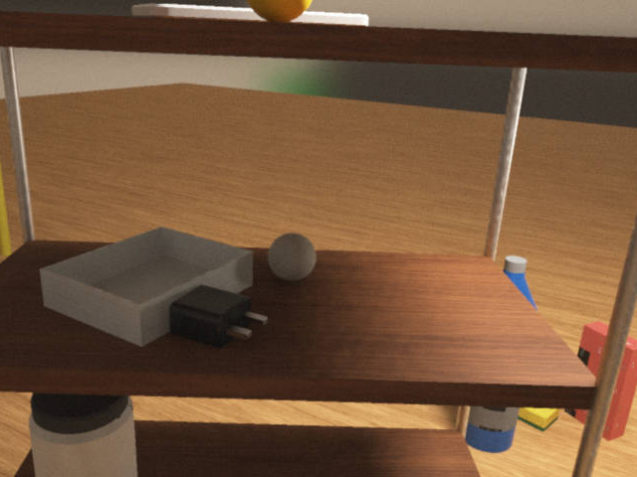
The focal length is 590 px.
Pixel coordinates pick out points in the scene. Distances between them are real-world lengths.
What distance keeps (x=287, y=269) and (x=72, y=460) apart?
0.710 feet

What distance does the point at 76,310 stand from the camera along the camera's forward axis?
405mm

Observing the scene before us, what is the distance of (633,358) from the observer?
94.2 centimetres

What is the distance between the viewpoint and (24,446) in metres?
0.88

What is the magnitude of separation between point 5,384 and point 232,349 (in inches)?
5.45

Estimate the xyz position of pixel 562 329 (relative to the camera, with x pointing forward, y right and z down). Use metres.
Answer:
(1.362, 0.551, 0.206)

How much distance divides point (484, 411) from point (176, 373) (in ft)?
2.27

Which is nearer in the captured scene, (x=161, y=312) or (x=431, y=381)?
(x=431, y=381)

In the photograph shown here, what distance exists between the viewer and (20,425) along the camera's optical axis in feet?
3.04

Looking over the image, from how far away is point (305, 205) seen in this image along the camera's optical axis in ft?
7.19

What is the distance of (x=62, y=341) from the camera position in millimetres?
379

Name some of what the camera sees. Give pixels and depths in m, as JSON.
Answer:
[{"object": "plug", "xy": [212, 316], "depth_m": 0.375}, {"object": "tray", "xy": [141, 280], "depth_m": 0.468}, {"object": "jar", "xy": [83, 435], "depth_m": 0.434}, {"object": "ball", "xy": [292, 256], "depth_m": 0.470}]

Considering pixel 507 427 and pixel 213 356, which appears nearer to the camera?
pixel 213 356

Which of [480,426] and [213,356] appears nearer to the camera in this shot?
[213,356]

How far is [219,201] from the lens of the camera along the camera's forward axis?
2.18 metres

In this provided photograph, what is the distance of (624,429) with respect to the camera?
1.00m

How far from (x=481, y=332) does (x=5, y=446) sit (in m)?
0.79

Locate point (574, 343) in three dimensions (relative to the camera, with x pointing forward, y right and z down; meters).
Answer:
(1.303, 0.553, 0.227)
